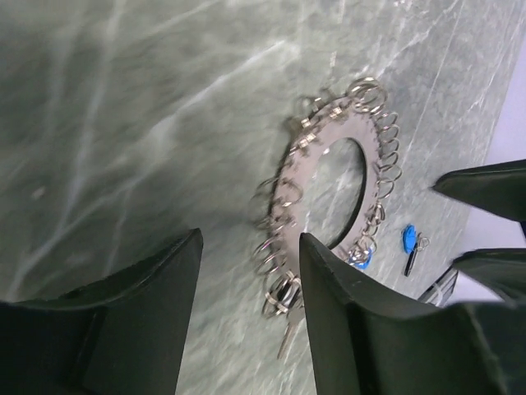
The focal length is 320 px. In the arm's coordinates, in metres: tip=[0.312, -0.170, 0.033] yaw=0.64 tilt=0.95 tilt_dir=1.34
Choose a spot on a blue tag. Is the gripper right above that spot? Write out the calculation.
Blue tag: at (409, 232)
Spot straight below the gripper: (217, 224)
Gap right in the image ≈ 0.286 m
Gap up in the image ≈ -0.097 m
Image right, in the arm's axes = (cos(yaw), sin(yaw)) = (cos(0.64), sin(0.64)) = (0.802, 0.597)
Image up, in the arm's axes = (-sin(yaw), cos(yaw)) = (-0.597, 0.802)
Move = gap right × image right + gap up × image up = 0.286 × (0.802, 0.597) + (-0.097) × (-0.597, 0.802) = (0.287, 0.093) m
Target = tip + move = (0.312, -0.170) + (0.287, 0.093) = (0.599, -0.077) m
Length of the move = √(0.287² + 0.093²) = 0.302 m
Lined up (within 0.02 m)? 0.302 ≥ 0.02, so no
